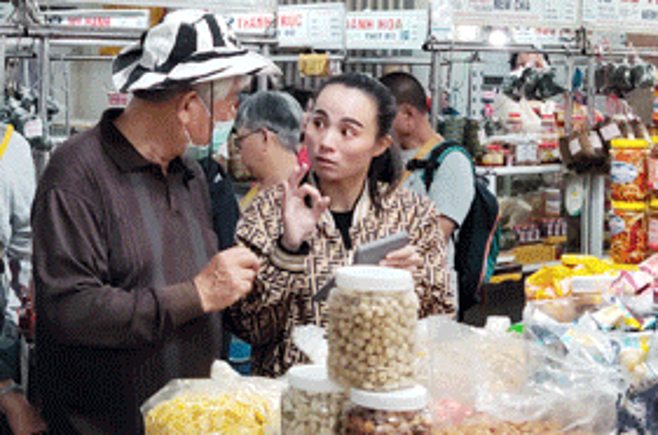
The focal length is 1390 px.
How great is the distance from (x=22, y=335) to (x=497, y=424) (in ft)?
9.62

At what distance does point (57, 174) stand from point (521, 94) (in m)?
8.28

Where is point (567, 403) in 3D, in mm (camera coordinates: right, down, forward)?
(374, 293, 2224)

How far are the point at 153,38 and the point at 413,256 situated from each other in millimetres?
761

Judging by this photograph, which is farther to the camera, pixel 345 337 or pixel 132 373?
pixel 132 373

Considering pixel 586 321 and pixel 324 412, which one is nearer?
pixel 324 412

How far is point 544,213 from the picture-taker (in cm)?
972

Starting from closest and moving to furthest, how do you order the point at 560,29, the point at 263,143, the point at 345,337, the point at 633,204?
the point at 345,337, the point at 263,143, the point at 633,204, the point at 560,29

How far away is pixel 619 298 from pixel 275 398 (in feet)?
2.81

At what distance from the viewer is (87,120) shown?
14.3m

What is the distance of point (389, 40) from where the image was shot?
39.7 ft

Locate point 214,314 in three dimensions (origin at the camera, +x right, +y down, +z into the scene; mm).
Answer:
(-270, 229, 3275)

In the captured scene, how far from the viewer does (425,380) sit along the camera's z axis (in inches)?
84.0

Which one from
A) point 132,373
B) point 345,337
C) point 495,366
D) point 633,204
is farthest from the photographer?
point 633,204

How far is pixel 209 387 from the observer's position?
95.8 inches

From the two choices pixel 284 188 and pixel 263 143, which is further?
pixel 263 143

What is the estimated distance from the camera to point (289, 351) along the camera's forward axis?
3.33m

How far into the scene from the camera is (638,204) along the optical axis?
6538 millimetres

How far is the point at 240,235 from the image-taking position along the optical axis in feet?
11.1

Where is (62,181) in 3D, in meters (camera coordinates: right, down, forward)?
(-0.60, -0.08, 3.10)

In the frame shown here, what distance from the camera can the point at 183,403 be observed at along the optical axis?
2.32 m

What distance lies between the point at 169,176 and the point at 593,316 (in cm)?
109

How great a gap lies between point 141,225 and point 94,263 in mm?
151
